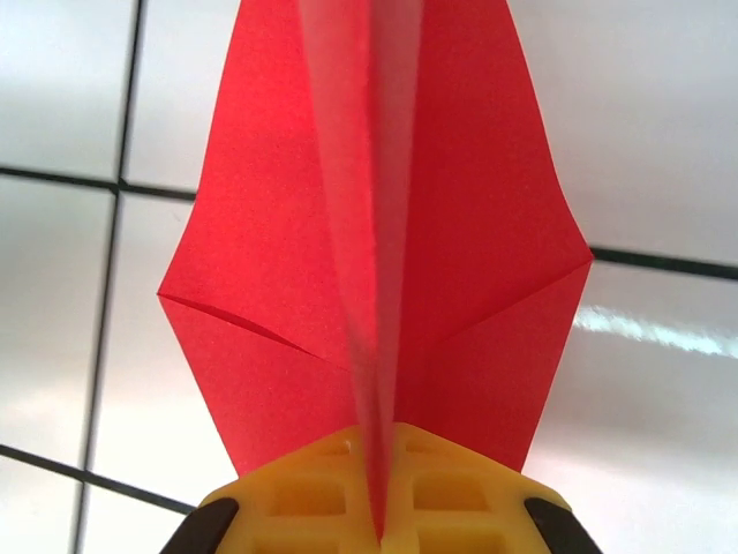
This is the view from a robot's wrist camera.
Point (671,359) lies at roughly 11.3 centimetres from the camera.
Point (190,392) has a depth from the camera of 14.6 centimetres.
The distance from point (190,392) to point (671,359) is 13.8 centimetres.
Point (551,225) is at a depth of 10.0 centimetres.
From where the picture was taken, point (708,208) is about 11.0 centimetres away.
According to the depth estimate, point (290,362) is 9.6 centimetres from the camera.
